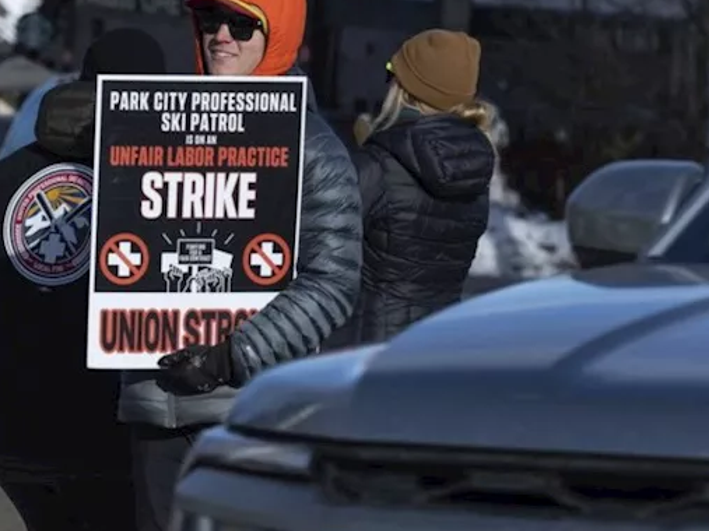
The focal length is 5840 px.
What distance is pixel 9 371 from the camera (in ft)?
46.0

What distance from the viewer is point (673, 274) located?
27.3 ft

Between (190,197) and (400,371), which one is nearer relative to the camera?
(400,371)

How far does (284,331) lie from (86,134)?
1.17 metres

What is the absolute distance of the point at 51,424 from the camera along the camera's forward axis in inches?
548

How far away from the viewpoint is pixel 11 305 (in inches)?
550

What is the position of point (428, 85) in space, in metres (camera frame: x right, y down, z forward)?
(0.20, -0.49, 16.02)

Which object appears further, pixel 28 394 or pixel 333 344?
pixel 333 344

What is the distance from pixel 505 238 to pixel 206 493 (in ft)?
220

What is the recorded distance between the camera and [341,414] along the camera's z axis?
286 inches

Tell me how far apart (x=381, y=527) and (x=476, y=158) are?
8.84m

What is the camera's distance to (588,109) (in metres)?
77.2

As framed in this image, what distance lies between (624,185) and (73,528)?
5074 millimetres

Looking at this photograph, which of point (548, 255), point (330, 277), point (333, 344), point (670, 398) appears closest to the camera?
point (670, 398)

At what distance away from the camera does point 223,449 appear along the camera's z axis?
7.62 meters

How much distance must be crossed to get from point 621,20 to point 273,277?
66469 millimetres

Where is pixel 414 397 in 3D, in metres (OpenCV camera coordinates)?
(0.07, 0.16, 7.18)

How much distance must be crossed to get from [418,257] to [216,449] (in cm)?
827

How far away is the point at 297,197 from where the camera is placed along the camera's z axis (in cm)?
1331

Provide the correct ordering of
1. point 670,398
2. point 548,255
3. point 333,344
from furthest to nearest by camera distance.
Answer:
point 548,255 > point 333,344 > point 670,398

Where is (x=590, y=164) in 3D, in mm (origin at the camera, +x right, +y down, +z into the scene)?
(3202, -1374, 79294)

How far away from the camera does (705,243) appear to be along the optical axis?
884 centimetres
